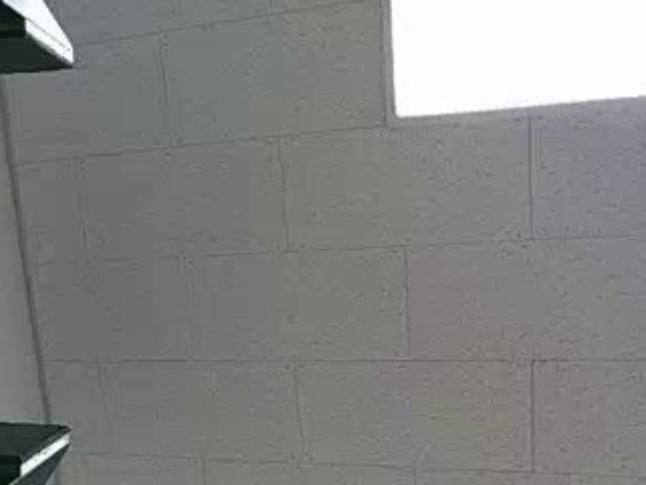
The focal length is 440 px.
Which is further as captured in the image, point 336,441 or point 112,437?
point 112,437

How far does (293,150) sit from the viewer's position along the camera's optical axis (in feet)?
3.62

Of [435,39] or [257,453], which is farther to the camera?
[257,453]

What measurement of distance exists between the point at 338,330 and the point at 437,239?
34.2 cm

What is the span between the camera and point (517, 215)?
1068 millimetres

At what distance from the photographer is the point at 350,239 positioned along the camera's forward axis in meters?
1.11

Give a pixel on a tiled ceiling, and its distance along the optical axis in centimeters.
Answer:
[348,304], 113.6 centimeters

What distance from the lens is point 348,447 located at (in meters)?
1.18

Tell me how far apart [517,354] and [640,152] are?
53.6 cm

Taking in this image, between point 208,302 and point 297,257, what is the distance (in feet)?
0.92

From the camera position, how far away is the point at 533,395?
111.5cm

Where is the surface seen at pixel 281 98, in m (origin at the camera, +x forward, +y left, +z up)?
(1.090, 0.106, 0.362)

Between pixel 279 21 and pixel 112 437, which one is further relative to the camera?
pixel 112 437

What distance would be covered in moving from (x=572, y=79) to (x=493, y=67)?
0.17 meters

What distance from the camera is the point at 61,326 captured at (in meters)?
1.24

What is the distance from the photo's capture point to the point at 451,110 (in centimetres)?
106.0

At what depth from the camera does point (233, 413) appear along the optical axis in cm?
120.8

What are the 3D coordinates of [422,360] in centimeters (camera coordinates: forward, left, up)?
(113.3, -25.3, -30.2)
